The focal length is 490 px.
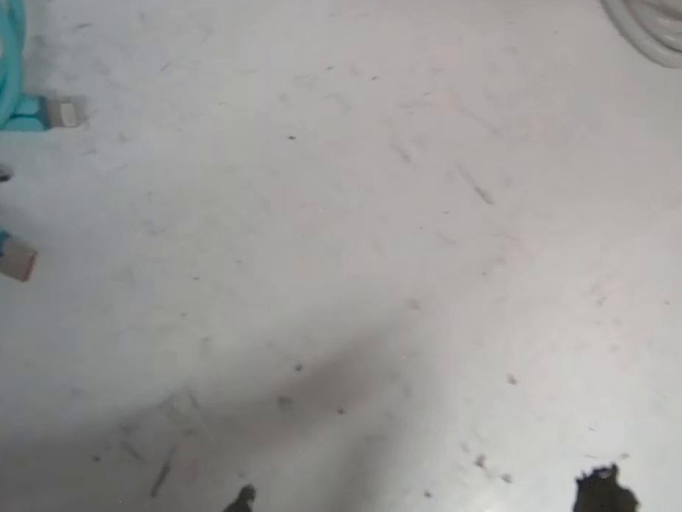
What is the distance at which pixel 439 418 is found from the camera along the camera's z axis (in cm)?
14.8

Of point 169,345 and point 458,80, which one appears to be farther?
point 458,80

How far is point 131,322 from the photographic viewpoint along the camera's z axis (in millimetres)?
139

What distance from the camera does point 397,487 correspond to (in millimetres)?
141

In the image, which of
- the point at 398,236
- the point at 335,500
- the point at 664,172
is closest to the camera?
the point at 335,500

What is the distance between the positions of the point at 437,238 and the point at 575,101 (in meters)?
0.086

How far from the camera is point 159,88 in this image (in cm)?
15.5

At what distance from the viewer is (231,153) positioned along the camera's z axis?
0.506ft

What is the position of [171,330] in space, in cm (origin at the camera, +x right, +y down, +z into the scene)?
(-4.4, 1.8, 14.0)

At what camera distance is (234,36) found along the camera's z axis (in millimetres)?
164

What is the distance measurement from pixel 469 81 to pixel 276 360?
11.5 cm

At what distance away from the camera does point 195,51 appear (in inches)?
6.29

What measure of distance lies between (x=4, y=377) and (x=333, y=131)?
4.16 inches

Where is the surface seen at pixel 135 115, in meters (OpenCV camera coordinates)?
(-0.058, -0.038, 0.151)

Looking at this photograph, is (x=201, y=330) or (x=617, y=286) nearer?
(x=201, y=330)

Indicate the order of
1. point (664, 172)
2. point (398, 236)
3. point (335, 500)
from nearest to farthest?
point (335, 500) < point (398, 236) < point (664, 172)

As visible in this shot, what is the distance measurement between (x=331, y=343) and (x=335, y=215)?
1.45 inches

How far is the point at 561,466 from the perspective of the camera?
15.1cm

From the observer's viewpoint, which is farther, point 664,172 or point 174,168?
point 664,172

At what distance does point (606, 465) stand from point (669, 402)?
3.5 cm

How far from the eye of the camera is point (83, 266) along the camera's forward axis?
140 mm

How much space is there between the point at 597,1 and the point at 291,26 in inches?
5.49

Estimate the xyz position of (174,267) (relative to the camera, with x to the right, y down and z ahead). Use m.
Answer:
(-0.044, 0.003, 0.144)
